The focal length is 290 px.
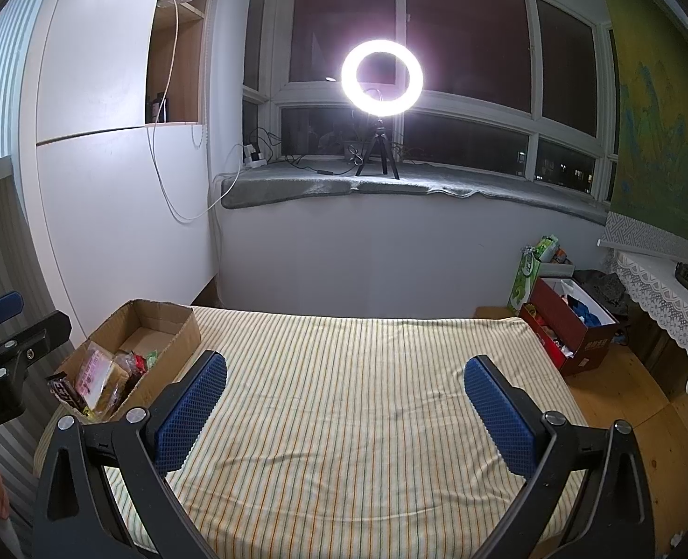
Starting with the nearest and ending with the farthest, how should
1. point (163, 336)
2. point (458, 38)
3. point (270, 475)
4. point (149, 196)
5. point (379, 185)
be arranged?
point (270, 475)
point (163, 336)
point (149, 196)
point (379, 185)
point (458, 38)

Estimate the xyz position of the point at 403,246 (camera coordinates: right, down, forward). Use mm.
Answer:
(192, -108, 923)

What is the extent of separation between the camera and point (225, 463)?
0.868ft

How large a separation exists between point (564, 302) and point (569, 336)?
0.350ft

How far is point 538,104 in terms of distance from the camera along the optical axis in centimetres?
121.8

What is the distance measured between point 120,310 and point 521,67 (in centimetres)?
214.8

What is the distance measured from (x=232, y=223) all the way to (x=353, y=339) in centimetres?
63.7

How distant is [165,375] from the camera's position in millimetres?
339

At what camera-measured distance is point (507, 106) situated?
128.7 centimetres

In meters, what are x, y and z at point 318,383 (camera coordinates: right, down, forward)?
(-0.036, 0.150, 0.396)

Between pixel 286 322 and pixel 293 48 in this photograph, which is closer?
pixel 286 322

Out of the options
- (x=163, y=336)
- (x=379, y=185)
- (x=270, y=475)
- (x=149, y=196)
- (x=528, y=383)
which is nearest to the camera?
(x=270, y=475)

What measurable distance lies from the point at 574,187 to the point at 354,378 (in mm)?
2045

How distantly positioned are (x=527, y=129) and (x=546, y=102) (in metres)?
0.27

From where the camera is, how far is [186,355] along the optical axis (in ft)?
1.31

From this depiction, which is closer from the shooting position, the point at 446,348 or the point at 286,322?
the point at 446,348

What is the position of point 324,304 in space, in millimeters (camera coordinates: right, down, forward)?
(-71, 90, 1037)

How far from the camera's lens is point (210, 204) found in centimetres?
85.8

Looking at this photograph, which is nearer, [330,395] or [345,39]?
[330,395]

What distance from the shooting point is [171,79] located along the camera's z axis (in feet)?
2.10

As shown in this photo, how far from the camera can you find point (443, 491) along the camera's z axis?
9.42 inches

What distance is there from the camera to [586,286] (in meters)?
0.79

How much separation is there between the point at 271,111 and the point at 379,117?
0.81 metres
